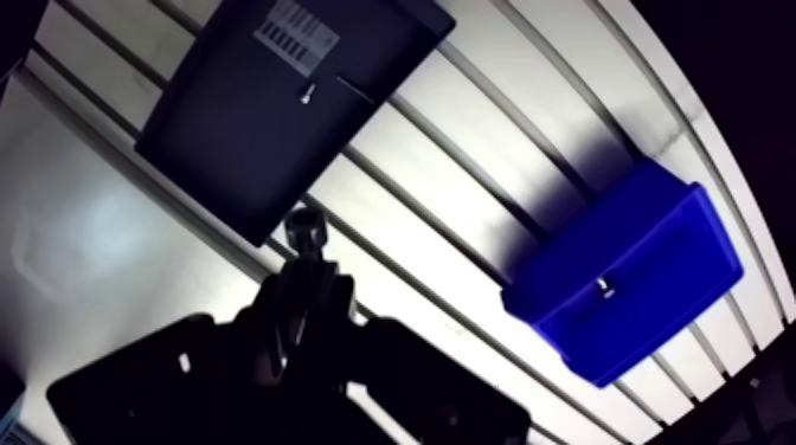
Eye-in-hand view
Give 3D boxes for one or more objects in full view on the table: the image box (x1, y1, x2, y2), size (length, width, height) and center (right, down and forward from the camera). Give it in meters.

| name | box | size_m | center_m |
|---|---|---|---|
| blue plastic bin | [503, 161, 743, 387] | [0.163, 0.109, 0.076] | [0.175, 0.041, 0.318] |

